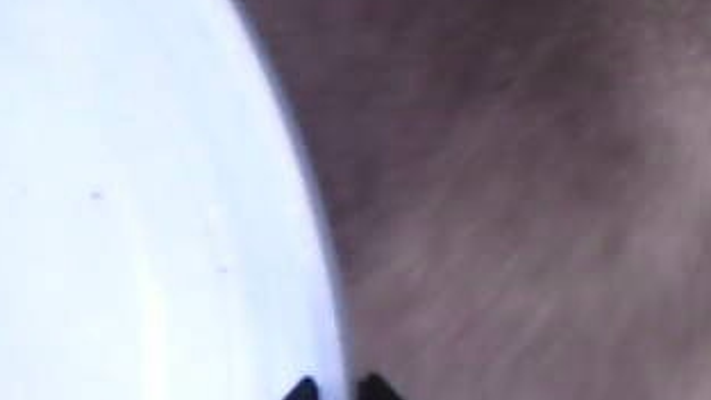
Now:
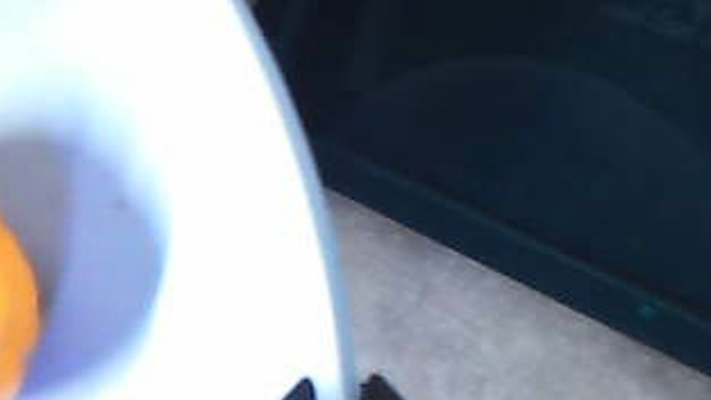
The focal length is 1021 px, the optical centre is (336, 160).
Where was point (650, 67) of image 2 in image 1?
out of view
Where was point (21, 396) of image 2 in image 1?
out of view
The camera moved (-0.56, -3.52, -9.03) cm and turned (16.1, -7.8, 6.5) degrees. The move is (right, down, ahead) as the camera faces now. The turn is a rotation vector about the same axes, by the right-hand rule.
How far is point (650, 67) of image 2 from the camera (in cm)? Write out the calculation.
Same point in image 1: out of view, so can't triangulate
Estimated depth: about 23.1 cm
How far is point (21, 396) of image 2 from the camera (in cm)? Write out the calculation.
Same point in image 1: out of view, so can't triangulate
Estimated depth: about 16.4 cm
